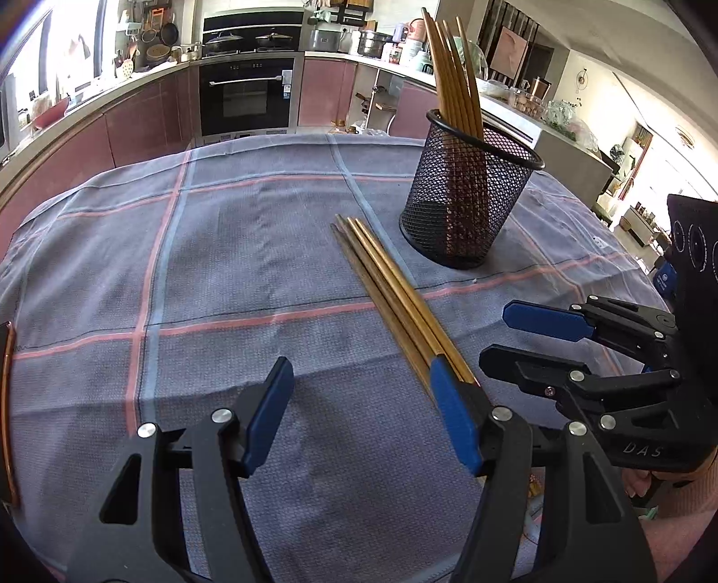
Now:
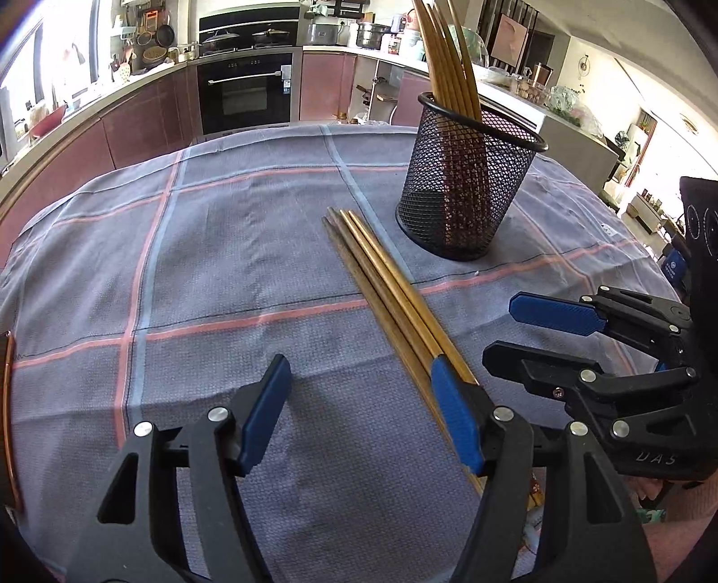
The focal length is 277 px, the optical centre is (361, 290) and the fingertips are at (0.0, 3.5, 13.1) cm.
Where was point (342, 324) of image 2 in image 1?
[352, 324]
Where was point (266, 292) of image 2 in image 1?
[279, 292]
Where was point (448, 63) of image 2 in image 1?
[454, 80]
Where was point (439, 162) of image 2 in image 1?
[443, 176]
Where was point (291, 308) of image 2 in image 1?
[304, 308]
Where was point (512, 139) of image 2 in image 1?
[512, 157]
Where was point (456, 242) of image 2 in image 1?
[456, 251]
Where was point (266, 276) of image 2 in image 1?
[278, 277]
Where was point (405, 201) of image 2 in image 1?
[409, 211]
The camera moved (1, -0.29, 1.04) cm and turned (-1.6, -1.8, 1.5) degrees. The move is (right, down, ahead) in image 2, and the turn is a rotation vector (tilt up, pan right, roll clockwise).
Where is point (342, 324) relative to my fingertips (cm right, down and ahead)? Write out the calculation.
In image 1: (352, 324)
Lens distortion: small
Corrected for the turn = (352, 324) rotated by (1.6, 1.8, -1.5) degrees = (362, 316)
Disparity in x = 362 - 342 = 20 px
Pixels from centre = 362 - 361 = 1 px
Depth = (focal length × move right - pixels from centre × move ahead) / disparity = (277 × 1 - 1 × 1.04) / 20 = (277 - 1.04) / 20 = 275.96 / 20 = 13.8 cm
Right of the camera = (x - centre x) × depth / focal length = (342 - 361) × 13.8 / 277 = -0.9 cm
Down from the camera = (y - centre y) × depth / focal length = (324 - 290) × 13.8 / 277 = 1.7 cm
Offset = (right, down, depth) - fingertips = (-0.9, 1.7, 13.8) - (0.0, 3.5, 13.1) = (-0.9, -1.8, 0.7) cm
Between the fingers? maybe
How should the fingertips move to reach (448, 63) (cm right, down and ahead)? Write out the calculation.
In image 1: (454, 80)
Lens distortion: significant, but it mostly cancels in the depth
Corrected for the turn = (454, 80) rotated by (1.6, 1.8, -1.5) degrees = (460, 63)
Disparity in x = 460 - 448 = 12 px
Pixels from centre = 460 - 361 = 99 px
Depth = (focal length × move right - pixels from centre × move ahead) / disparity = (277 × 1 - 99 × 1.04) / 12 = (277 - 102.96) / 12 = 174.04 / 12 = 14.5 cm
Right of the camera ≈ 6.4 cm
Down from the camera ≈ -16.7 cm
Offset = (right, down, depth) - fingertips = (6.4, -16.7, 14.5) - (0.0, 3.5, 13.1) = (6.4, -20.2, 1.4) cm
Between the fingers? no
